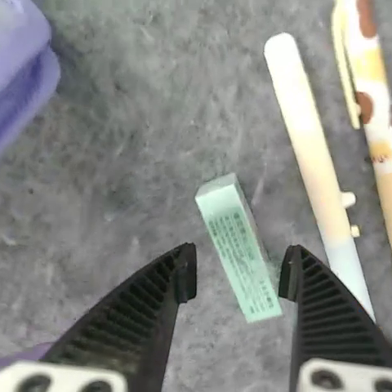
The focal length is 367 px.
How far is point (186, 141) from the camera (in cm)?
14.4
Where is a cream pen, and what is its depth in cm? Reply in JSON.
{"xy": [317, 175], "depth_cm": 14.1}
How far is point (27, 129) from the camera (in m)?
0.141
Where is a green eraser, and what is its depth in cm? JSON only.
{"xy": [240, 246], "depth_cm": 14.0}
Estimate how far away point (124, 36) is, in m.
0.133
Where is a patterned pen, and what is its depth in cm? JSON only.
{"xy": [377, 123], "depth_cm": 13.5}
